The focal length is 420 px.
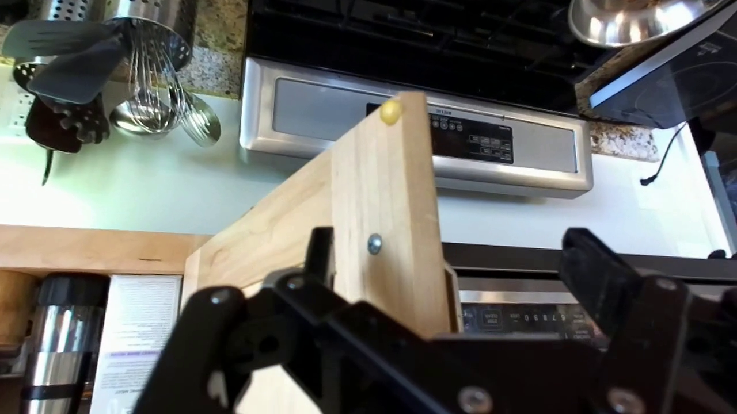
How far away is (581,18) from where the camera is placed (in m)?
0.741

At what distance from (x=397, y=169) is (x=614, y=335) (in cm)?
9.5

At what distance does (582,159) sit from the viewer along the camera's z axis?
0.952 metres

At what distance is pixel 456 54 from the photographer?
0.899m

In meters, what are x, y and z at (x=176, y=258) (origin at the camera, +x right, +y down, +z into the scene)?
(-0.205, 0.053, 0.445)

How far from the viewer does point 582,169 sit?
3.099ft

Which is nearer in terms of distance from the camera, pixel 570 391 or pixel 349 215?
pixel 570 391

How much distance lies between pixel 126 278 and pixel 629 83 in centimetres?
108.3

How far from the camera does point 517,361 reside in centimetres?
8.9

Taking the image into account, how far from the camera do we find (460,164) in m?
0.830

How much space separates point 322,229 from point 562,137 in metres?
0.927

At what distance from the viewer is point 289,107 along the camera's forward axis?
728 millimetres

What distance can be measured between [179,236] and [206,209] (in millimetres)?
340

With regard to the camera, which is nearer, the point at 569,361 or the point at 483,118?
the point at 569,361

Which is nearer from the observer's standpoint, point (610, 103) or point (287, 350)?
point (287, 350)

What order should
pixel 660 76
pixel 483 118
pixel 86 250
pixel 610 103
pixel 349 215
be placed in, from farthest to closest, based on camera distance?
1. pixel 610 103
2. pixel 660 76
3. pixel 483 118
4. pixel 86 250
5. pixel 349 215

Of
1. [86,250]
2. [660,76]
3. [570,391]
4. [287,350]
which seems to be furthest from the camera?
[660,76]

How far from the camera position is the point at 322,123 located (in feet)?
2.430

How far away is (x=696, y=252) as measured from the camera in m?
1.228

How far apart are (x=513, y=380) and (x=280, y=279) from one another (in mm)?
63

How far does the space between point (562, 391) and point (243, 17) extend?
0.874 metres

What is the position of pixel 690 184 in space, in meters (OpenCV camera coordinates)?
(0.990, -0.071, 1.310)

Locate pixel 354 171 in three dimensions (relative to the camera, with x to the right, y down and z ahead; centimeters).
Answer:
(-0.7, -1.6, 18.9)
